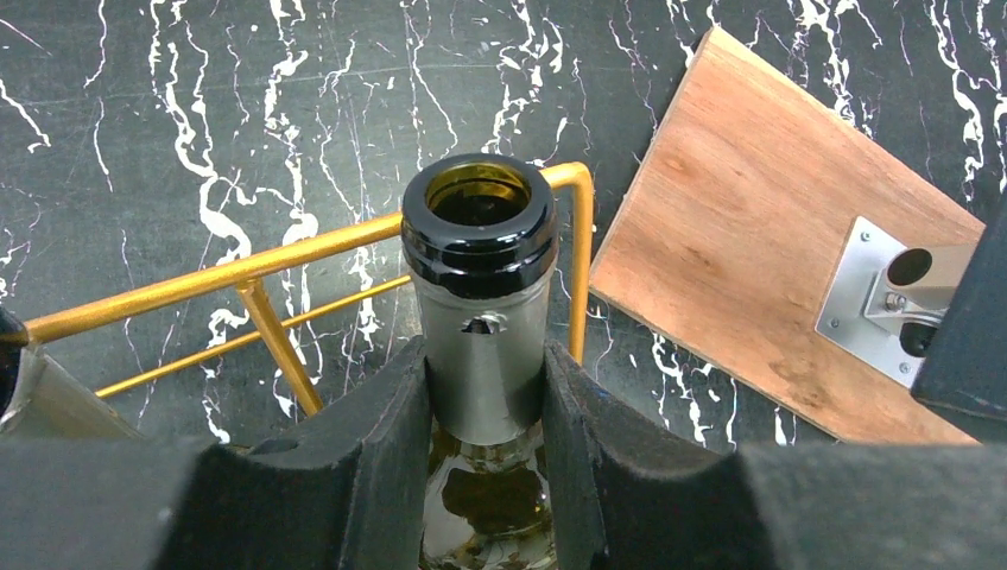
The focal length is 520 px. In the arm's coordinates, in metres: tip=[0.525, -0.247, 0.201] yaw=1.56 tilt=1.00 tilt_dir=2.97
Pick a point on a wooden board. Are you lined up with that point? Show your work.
Wooden board: pixel (760, 177)
Going straight down, the gripper lands at: (486, 351)
Error right in the image ≈ 0.244 m
Error up in the image ≈ 0.123 m
Image right, in the arm's axes = (cos(yaw), sin(yaw)) = (cos(1.56), sin(1.56)) = (0.011, 1.000)
Image up, in the arm's axes = (-sin(yaw), cos(yaw)) = (-1.000, 0.011)
Move = error right · image right + error up · image up = 0.244 · (0.011, 1.000) + 0.123 · (-1.000, 0.011) = (-0.120, 0.245) m
Goal = tip + move = (0.525, -0.247) + (-0.120, 0.245) = (0.405, -0.002) m
Length of the move = √((-0.120)² + 0.245²) = 0.273 m
Lined up (within 0.02 m)? 0.273 ≥ 0.02, so no
